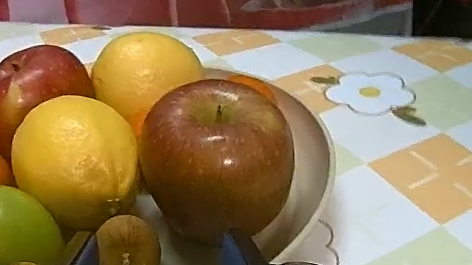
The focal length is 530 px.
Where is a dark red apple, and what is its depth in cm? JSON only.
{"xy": [218, 158], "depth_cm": 18.3}
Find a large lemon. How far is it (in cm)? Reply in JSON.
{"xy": [75, 162], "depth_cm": 20.4}
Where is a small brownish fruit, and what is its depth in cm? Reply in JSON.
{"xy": [129, 252], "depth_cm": 18.7}
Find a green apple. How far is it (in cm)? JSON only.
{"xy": [2, 238], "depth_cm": 18.0}
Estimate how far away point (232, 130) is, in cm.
18.8
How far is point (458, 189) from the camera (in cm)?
21.8
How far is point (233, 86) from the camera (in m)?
0.209
